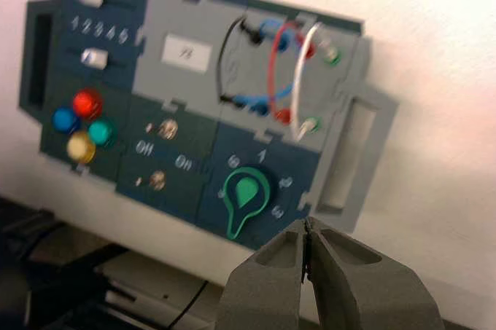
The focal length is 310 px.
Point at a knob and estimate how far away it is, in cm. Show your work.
Position in the image: (81, 147)
Opposite edges: (75, 161), (88, 135)
Size in pixels = √((88 - 75)² + (161 - 135)²) = 29 px
Real size ≈ 3.1 cm
Depth = focal length · real size / size in pixels = 310 · 3.1 / 29 = 33.1 cm
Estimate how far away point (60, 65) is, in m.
0.32
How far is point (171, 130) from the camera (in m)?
0.30
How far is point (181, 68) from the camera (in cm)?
28.9
